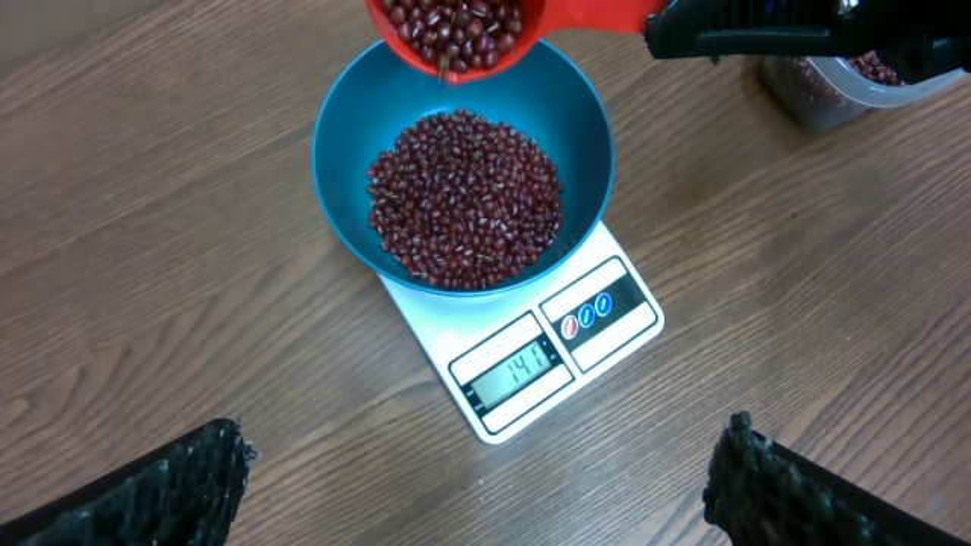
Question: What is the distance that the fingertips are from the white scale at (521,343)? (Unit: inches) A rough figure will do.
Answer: ~9 inches

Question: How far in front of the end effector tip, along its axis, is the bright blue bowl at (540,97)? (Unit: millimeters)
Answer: ~266 millimeters

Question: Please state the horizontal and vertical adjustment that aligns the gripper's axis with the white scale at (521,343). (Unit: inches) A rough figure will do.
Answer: 1 inch right, then 5 inches down

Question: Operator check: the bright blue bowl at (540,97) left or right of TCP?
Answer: right

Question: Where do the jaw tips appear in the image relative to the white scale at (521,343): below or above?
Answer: below

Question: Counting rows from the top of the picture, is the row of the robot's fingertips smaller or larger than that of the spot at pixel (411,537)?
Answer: smaller

